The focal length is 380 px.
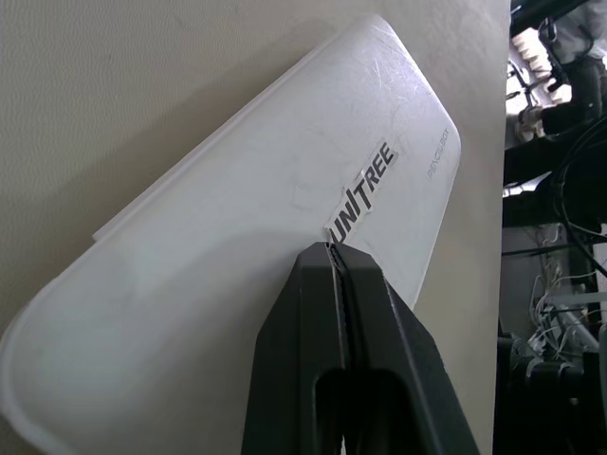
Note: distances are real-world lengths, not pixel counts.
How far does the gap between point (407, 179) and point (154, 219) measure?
0.095 meters

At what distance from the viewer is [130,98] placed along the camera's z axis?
0.313 ft

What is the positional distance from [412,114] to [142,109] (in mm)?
103

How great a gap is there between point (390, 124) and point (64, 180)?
0.106m

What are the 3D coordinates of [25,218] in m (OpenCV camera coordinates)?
(-0.057, -0.002, 0.077)

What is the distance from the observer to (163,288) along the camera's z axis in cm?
7.5

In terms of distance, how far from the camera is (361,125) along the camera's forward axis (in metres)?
0.128

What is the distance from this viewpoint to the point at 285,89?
0.362 ft

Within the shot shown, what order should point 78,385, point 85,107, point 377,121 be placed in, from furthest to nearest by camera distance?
point 377,121
point 85,107
point 78,385

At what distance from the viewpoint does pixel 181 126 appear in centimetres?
10.3

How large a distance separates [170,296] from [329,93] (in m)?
0.081

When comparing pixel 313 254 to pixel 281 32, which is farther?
pixel 281 32

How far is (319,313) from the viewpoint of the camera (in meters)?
0.067

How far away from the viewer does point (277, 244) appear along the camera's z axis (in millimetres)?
94

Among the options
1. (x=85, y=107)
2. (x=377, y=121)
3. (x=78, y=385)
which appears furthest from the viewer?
(x=377, y=121)

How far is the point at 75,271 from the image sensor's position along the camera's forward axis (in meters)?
0.068

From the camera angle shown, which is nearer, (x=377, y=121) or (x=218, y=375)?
(x=218, y=375)

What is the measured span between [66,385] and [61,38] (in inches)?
3.02

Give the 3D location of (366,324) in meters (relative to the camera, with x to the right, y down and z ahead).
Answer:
(0.011, 0.017, 0.065)

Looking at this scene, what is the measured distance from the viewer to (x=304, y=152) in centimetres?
10.8

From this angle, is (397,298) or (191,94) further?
(191,94)

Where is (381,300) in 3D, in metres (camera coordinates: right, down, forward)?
(0.015, 0.013, 0.070)

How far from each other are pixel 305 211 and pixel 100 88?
0.060 metres
